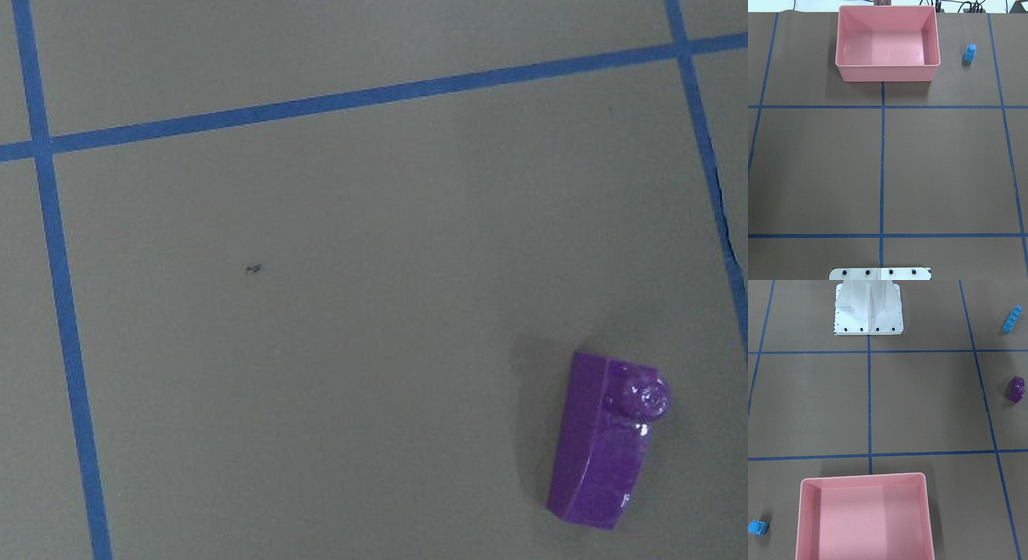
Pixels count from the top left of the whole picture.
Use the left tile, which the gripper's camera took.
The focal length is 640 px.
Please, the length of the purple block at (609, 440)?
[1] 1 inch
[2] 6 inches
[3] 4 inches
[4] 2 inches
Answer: 3
